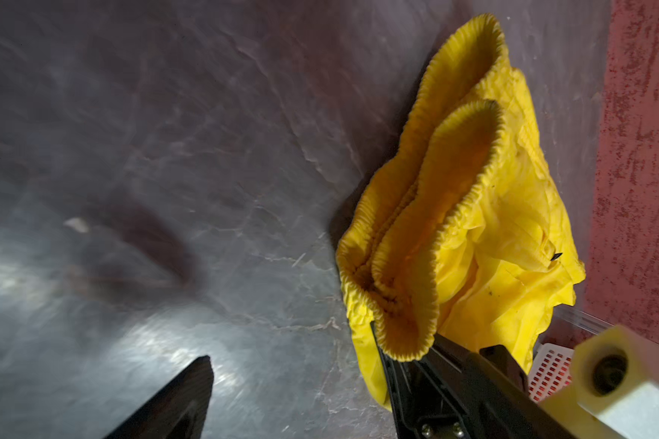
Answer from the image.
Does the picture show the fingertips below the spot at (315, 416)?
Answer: no
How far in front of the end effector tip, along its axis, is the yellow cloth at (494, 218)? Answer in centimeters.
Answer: 9.7 cm
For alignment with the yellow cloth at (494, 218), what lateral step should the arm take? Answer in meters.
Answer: right 0.112 m
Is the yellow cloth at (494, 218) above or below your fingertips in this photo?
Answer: above
